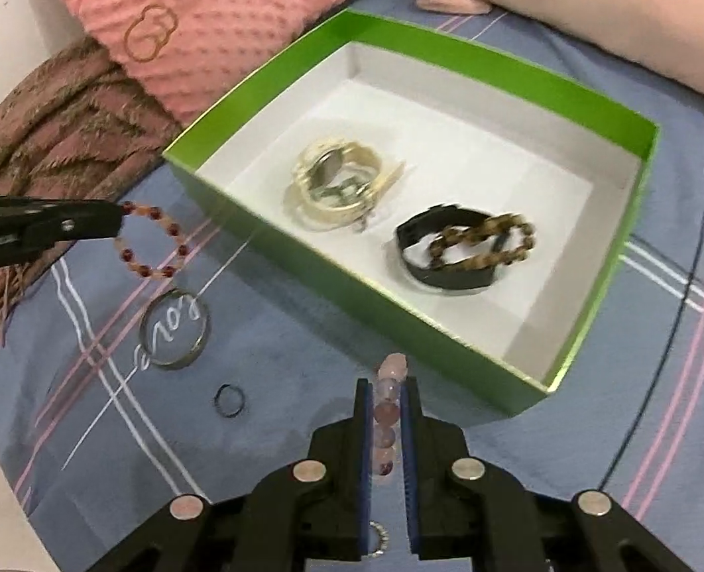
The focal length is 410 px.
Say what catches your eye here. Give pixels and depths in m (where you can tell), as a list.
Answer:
- cream watch (333,181): 0.296 m
- silver bangle (176,333)
- tiny sparkly ring (376,539)
- black band (449,254)
- red beaded bracelet (151,240)
- brown bead bracelet (482,247)

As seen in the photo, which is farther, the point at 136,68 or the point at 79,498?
the point at 136,68

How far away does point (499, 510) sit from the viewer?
0.06 meters

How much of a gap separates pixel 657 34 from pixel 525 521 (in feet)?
1.45

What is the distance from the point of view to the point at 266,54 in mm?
356

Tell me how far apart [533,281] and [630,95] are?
0.25 m

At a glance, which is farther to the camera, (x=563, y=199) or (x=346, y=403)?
(x=563, y=199)

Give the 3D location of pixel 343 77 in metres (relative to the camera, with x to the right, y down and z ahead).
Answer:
(-0.012, -0.195, 0.349)

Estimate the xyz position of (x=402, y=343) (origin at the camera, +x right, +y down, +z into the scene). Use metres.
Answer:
(0.028, 0.032, 0.227)

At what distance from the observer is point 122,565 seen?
5.0 cm

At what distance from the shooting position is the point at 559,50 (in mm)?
338

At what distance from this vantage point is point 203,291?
0.28m

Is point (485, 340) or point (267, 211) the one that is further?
point (267, 211)

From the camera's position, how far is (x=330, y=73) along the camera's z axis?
1.092ft

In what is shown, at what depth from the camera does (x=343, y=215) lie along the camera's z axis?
264mm

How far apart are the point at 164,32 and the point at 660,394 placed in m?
0.47

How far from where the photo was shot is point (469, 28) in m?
0.38

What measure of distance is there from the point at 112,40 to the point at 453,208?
1.071 ft
